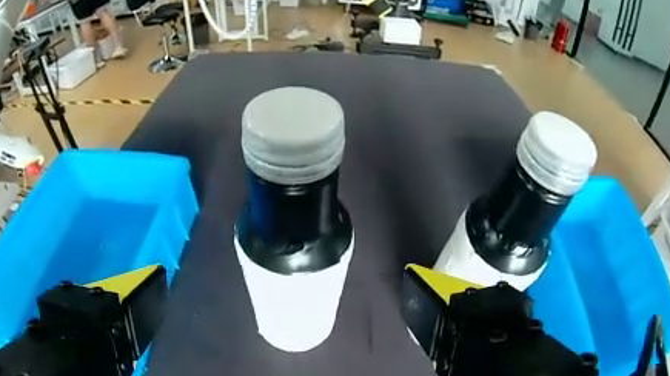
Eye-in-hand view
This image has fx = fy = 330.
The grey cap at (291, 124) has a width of 36 mm.
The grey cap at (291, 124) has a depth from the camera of 114 mm.
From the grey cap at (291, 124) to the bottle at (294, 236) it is 51 mm.
